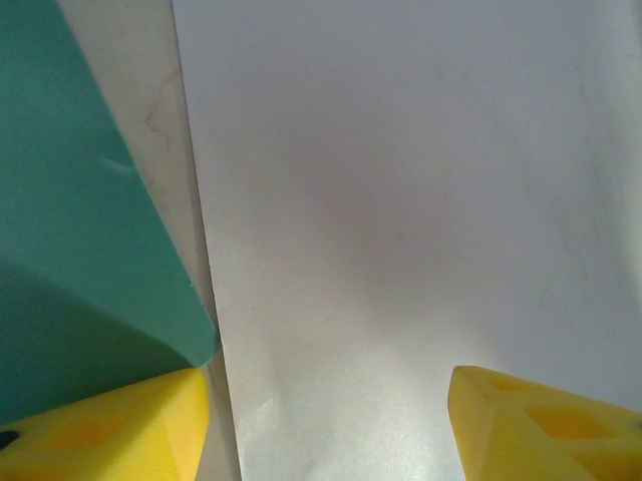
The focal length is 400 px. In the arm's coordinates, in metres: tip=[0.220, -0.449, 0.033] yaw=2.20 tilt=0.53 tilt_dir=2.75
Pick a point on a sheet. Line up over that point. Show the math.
Sheet: pixel (401, 200)
Going straight down, the gripper lands at: (307, 364)
Offset right in the picture ≈ 0.028 m
Offset up in the picture ≈ 0.042 m
Picture right, in the arm's axes = (cos(yaw), sin(yaw)) = (cos(2.20), sin(2.20)) = (-0.589, 0.808)
Picture up, in the arm's axes = (-sin(yaw), cos(yaw)) = (-0.808, -0.589)
Move = offset right * picture right + offset up * picture up = 0.028 * (-0.589, 0.808) + 0.042 * (-0.808, -0.589) = (-0.050, -0.002) m
Target = tip + move = (0.220, -0.449) + (-0.050, -0.002) = (0.170, -0.451) m
Length of the move = sqrt((-0.050)^2 + (-0.002)^2) = 0.050 m
Lined up to begin with (within 0.02 m)? 0.050 >= 0.02, so no
